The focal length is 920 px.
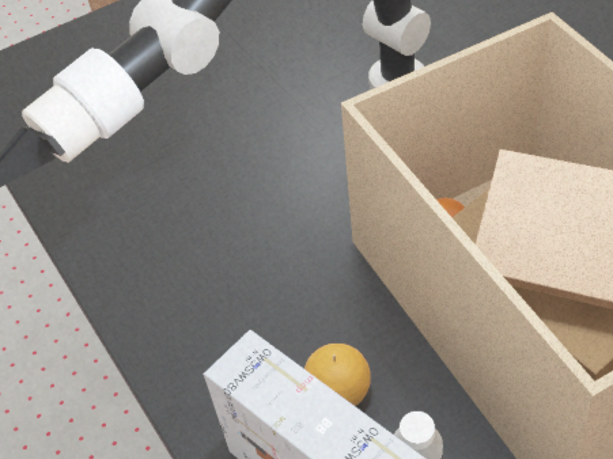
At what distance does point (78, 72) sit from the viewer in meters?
0.823

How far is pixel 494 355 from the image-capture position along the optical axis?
2.693ft

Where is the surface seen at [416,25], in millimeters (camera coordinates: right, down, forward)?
(135, -251, 1115)

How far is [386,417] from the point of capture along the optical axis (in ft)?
3.034

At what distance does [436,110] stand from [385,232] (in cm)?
14.3

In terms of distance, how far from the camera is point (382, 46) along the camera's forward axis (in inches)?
45.44

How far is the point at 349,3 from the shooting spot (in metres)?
1.359

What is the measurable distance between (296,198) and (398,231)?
23.9cm

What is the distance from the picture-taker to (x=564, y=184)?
0.820 metres

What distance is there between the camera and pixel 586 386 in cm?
68.2

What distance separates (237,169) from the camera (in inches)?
45.77

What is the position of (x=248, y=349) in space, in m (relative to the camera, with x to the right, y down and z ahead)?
(-0.051, 0.105, 0.814)

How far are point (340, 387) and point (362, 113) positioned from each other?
0.886ft

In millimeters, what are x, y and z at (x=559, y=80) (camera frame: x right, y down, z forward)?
(278, -163, 992)

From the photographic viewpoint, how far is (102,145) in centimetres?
121.1
